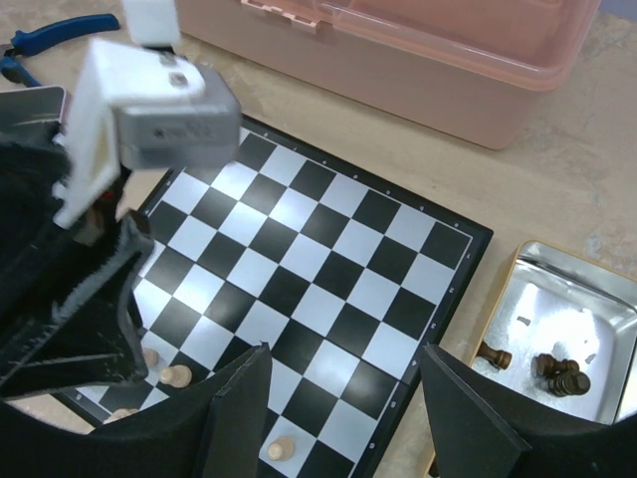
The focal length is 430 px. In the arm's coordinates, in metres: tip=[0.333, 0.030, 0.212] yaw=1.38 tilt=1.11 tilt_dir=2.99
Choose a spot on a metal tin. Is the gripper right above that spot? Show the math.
Metal tin: at (575, 313)
Going straight down, the gripper lands at: (364, 385)
Offset right in the picture: about 0.167 m
Offset up in the picture: about 0.053 m
Picture right, in the arm's axes = (cos(yaw), sin(yaw)) = (cos(1.38), sin(1.38)) = (0.190, 0.982)
Picture up, in the arm's axes = (-sin(yaw), cos(yaw)) = (-0.982, 0.190)
Move = offset right * picture right + offset up * picture up = 0.167 * (0.190, 0.982) + 0.053 * (-0.982, 0.190) = (-0.020, 0.174) m
New position = tip + move = (0.333, 0.030) + (-0.020, 0.174) = (0.313, 0.204) m
Length of the move = sqrt((-0.020)^2 + 0.174^2) = 0.175 m
Lined up (within 0.02 m)? 0.175 >= 0.02, so no
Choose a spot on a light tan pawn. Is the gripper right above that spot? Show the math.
Light tan pawn: at (176, 375)
Going straight down, the gripper lands at: (364, 385)
Offset right in the picture: about -0.136 m
Offset up in the picture: about 0.006 m
Picture right, in the arm's axes = (cos(yaw), sin(yaw)) = (cos(1.38), sin(1.38)) = (0.190, 0.982)
Picture up, in the arm's axes = (-sin(yaw), cos(yaw)) = (-0.982, 0.190)
Move = offset right * picture right + offset up * picture up = -0.136 * (0.190, 0.982) + 0.006 * (-0.982, 0.190) = (-0.032, -0.132) m
New position = tip + move = (0.333, 0.030) + (-0.032, -0.132) = (0.301, -0.102) m
Length of the move = sqrt((-0.032)^2 + (-0.132)^2) = 0.136 m
Lined up (within 0.02 m)? 0.136 >= 0.02, so no
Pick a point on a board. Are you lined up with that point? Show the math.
Board: at (315, 263)
Going straight down, the gripper lands at: (364, 385)
Offset right in the picture: about -0.039 m
Offset up in the picture: about 0.095 m
Picture right, in the arm's axes = (cos(yaw), sin(yaw)) = (cos(1.38), sin(1.38)) = (0.190, 0.982)
Picture up, in the arm's axes = (-sin(yaw), cos(yaw)) = (-0.982, 0.190)
Move = offset right * picture right + offset up * picture up = -0.039 * (0.190, 0.982) + 0.095 * (-0.982, 0.190) = (-0.101, -0.020) m
New position = tip + move = (0.333, 0.030) + (-0.101, -0.020) = (0.232, 0.010) m
Length of the move = sqrt((-0.101)^2 + (-0.020)^2) = 0.103 m
Lined up (within 0.02 m)? 0.103 >= 0.02, so no
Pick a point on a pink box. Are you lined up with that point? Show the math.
Pink box: at (455, 64)
Going straight down, the gripper lands at: (364, 385)
Offset right in the picture: about 0.069 m
Offset up in the picture: about 0.206 m
Picture right, in the arm's axes = (cos(yaw), sin(yaw)) = (cos(1.38), sin(1.38)) = (0.190, 0.982)
Picture up, in the arm's axes = (-sin(yaw), cos(yaw)) = (-0.982, 0.190)
Move = offset right * picture right + offset up * picture up = 0.069 * (0.190, 0.982) + 0.206 * (-0.982, 0.190) = (-0.189, 0.107) m
New position = tip + move = (0.333, 0.030) + (-0.189, 0.107) = (0.144, 0.137) m
Length of the move = sqrt((-0.189)^2 + 0.107^2) = 0.217 m
Lined up (within 0.02 m)? 0.217 >= 0.02, so no
